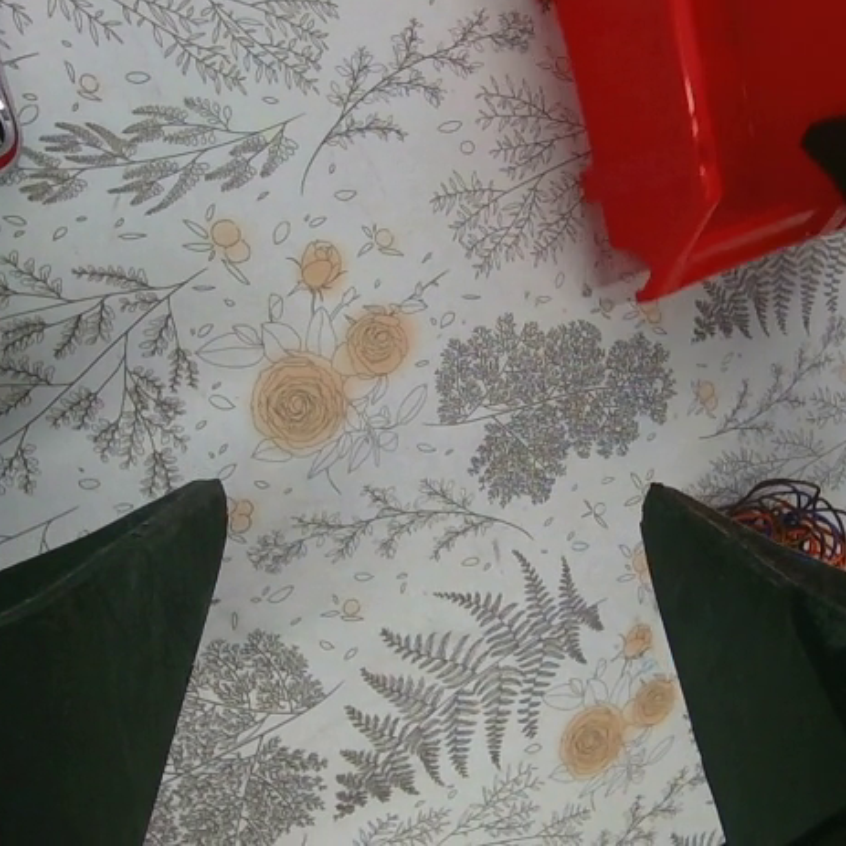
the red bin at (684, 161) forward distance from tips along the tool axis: 0.16 m
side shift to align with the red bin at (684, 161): right by 0.09 m
